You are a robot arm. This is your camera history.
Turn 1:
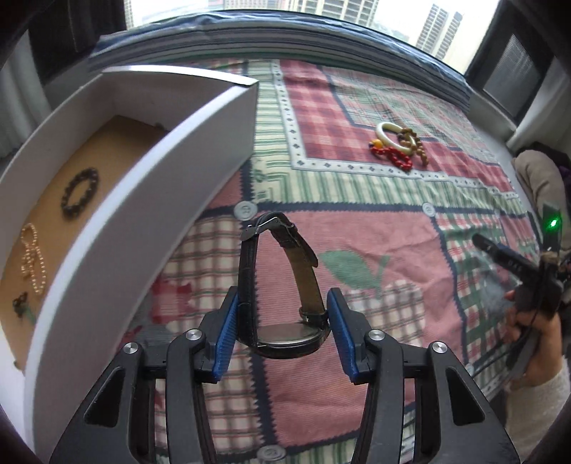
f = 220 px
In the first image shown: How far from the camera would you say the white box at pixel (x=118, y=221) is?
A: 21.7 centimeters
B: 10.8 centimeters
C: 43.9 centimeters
B: 10.8 centimeters

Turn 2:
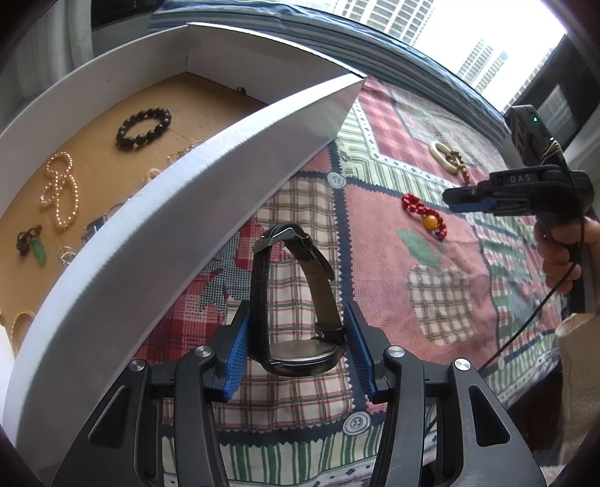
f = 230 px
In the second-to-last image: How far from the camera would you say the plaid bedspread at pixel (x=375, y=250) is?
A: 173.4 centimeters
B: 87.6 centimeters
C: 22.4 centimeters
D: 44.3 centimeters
C: 22.4 centimeters

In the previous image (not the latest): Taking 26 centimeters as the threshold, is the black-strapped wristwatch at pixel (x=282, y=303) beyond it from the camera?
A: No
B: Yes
A: No

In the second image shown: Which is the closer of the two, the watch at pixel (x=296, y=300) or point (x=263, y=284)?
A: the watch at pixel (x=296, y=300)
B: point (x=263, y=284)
B: point (x=263, y=284)

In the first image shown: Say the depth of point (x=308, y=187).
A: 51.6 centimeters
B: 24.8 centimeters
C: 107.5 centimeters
B: 24.8 centimeters

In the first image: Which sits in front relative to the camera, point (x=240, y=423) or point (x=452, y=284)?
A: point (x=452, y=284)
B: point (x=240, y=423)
B: point (x=240, y=423)

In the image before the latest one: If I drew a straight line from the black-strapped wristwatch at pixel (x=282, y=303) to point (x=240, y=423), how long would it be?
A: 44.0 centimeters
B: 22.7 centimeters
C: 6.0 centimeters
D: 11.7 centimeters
D: 11.7 centimeters

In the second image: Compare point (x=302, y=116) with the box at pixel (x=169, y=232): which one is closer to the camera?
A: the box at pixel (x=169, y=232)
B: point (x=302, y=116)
A: the box at pixel (x=169, y=232)

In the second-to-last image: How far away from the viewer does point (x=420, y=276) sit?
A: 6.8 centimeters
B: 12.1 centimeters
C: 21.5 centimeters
C: 21.5 centimeters

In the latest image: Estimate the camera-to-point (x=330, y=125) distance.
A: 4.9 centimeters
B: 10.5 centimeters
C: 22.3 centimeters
C: 22.3 centimeters

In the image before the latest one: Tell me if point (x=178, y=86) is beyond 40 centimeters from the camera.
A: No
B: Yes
A: No

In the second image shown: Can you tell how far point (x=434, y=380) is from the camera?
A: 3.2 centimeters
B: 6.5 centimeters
B: 6.5 centimeters

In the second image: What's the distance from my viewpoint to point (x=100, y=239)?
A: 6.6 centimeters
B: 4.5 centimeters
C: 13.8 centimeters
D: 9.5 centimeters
A: 6.6 centimeters

